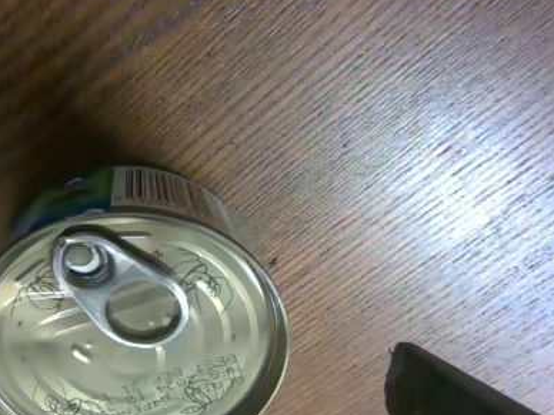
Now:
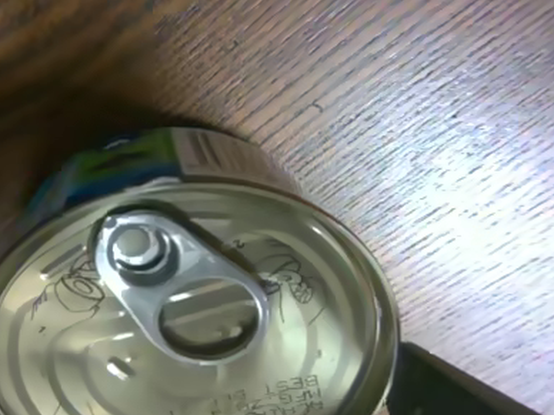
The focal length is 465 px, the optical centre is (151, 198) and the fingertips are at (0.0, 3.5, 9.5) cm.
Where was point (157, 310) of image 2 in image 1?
[103, 306]
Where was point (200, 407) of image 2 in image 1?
[147, 382]
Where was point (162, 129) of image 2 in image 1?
[108, 168]
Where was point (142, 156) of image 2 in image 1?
[86, 192]
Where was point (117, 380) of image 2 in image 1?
[80, 362]
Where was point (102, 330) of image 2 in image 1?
[65, 322]
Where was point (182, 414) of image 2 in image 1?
[133, 389]
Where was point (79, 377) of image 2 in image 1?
[51, 360]
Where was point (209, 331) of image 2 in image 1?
[145, 321]
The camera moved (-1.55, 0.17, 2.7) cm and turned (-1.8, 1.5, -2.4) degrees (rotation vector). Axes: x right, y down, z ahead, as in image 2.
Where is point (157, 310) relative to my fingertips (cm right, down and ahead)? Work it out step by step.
Match in image 1: (103, 306)
Lens distortion: small
With the camera's turn undone = (103, 306) rotated by (1.8, -1.5, 2.4) degrees = (87, 289)
Disparity in x = 87 - 157 = -70 px
Pixels from centre = 87 - 151 = -64 px
Depth = (focal length * move right - pixels from centre * move ahead) / disparity = (465 * (-1.55) - (-64) * 2.7) / (-70) = (-720.75 - (-172.8)) / (-70) = -547.95 / (-70) = 7.8 cm
Right of the camera = (x - centre x) * depth / focal length = (157 - 151) * 7.8 / 465 = 0.1 cm
Down from the camera = (y - centre y) * depth / focal length = (310 - 198) * 7.8 / 465 = 1.9 cm
From the fingertips = (right, down, depth) - fingertips = (0.1, 1.9, 7.8) - (0.0, 3.5, 9.5) = (0.1, -1.6, -1.7) cm
Would the fingertips close on that exact spot? no
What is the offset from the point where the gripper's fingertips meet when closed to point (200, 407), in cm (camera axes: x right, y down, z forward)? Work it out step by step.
Match in image 1: (147, 382)
Lens distortion: small
With the camera's turn undone = (147, 382) rotated by (1.8, -1.5, 2.4) degrees = (128, 365)
Disparity in x = 128 - 200 = -72 px
Pixels from centre = 128 - 151 = -23 px
Depth = (focal length * move right - pixels from centre * move ahead) / disparity = (465 * (-1.55) - (-23) * 2.7) / (-72) = (-720.75 - (-62.1)) / (-72) = -658.65 / (-72) = 9.1 cm
Right of the camera = (x - centre x) * depth / focal length = (200 - 151) * 9.1 / 465 = 1.0 cm
Down from the camera = (y - centre y) * depth / focal length = (407 - 198) * 9.1 / 465 = 4.1 cm
From the fingertips = (right, down, depth) - fingertips = (1.0, 4.1, 9.1) - (0.0, 3.5, 9.5) = (1.0, 0.6, -0.4) cm
Would the fingertips close on that exact spot? yes
